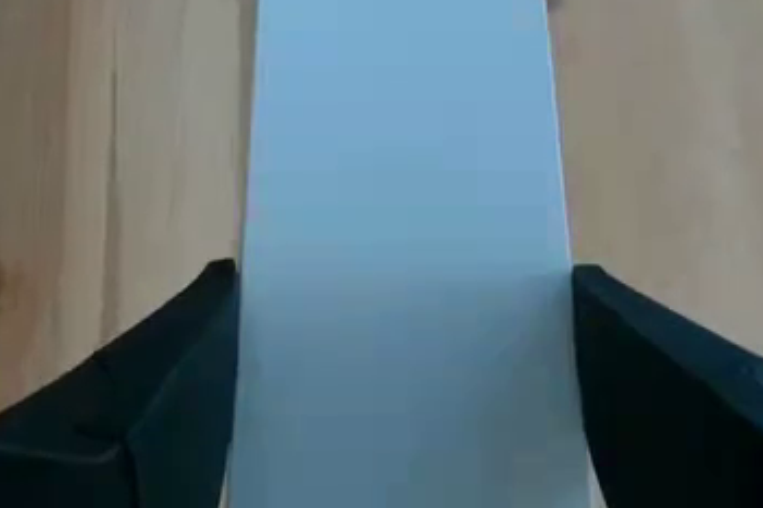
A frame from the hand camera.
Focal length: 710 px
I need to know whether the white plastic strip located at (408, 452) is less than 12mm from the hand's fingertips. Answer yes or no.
No
